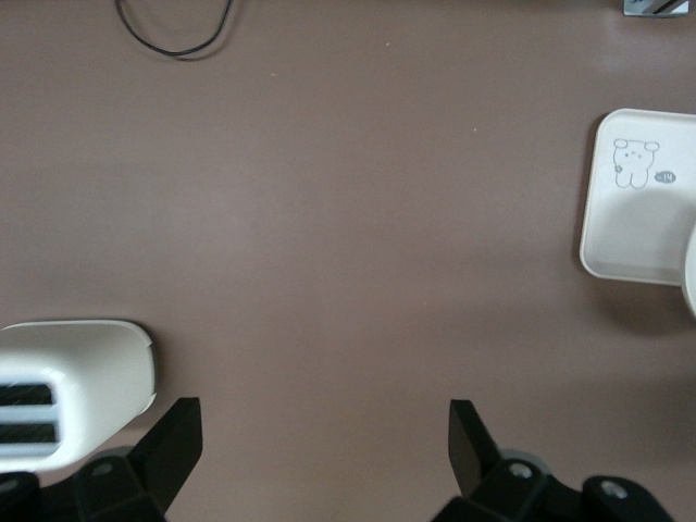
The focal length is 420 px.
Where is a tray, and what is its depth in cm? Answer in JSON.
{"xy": [637, 218], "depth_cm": 56.3}
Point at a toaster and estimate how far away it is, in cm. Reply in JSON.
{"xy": [72, 374], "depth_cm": 43.2}
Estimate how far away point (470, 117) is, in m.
0.557
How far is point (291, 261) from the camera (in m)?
0.575
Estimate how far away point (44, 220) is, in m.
0.575
